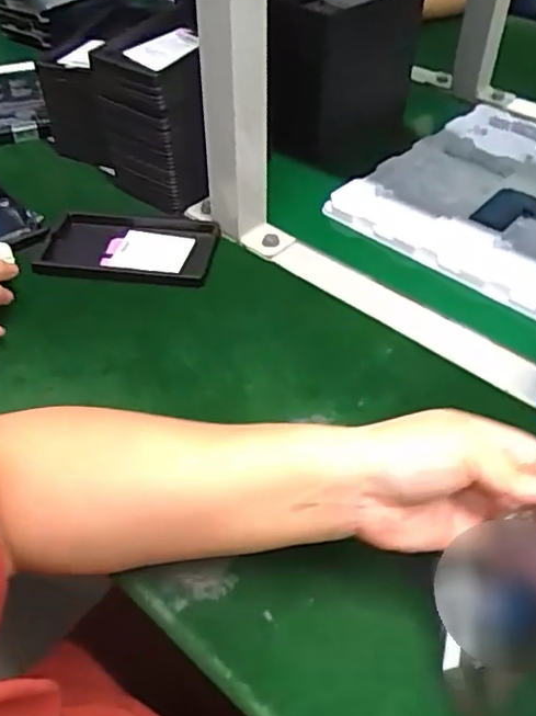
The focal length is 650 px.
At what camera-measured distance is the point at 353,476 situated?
32.1 cm

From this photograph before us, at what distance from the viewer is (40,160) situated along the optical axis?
2.505 feet

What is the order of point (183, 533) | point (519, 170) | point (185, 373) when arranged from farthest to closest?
point (519, 170) → point (185, 373) → point (183, 533)

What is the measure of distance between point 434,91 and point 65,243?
1.905 feet

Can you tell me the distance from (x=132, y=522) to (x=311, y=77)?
60.9cm

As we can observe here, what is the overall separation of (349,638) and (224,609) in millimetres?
72

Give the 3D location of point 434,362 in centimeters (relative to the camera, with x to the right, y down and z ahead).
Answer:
(13.4, 0.4, 52.2)

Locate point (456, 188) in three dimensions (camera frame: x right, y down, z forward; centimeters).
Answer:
(20.8, -18.7, 71.5)

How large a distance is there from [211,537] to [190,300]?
0.278 meters

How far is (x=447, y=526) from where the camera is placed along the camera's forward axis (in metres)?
0.340

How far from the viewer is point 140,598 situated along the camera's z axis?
1.244 feet

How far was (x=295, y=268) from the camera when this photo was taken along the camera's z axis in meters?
0.625

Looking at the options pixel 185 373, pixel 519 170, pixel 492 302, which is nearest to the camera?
pixel 185 373

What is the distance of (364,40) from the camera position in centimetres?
73.3

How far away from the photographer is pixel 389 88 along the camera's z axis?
0.769 m

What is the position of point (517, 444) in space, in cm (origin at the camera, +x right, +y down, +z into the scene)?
(12.6, 4.4, 32.8)

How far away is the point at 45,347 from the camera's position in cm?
52.7

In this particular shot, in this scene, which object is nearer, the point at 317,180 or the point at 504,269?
the point at 504,269

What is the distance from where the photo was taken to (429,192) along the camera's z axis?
71.3 cm

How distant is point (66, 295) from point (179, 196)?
0.172 metres

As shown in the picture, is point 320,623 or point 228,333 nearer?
point 320,623

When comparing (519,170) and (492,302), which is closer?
(492,302)

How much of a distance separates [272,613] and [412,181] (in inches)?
20.19
